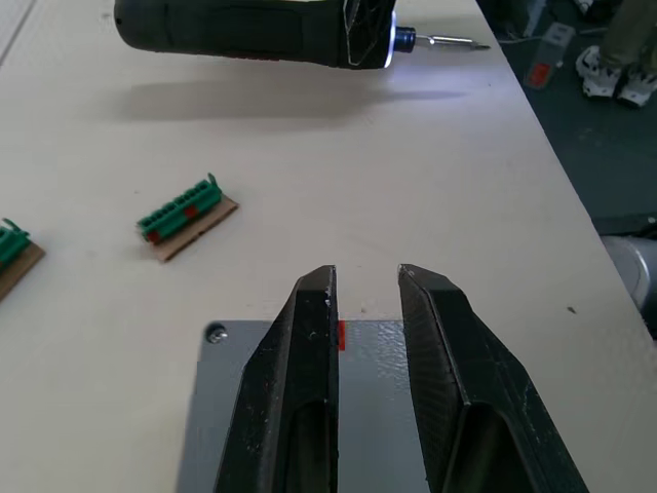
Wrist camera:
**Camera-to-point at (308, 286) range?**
81 mm

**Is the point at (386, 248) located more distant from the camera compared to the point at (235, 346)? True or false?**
true

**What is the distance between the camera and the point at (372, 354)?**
127 mm

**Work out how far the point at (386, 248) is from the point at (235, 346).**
109 mm

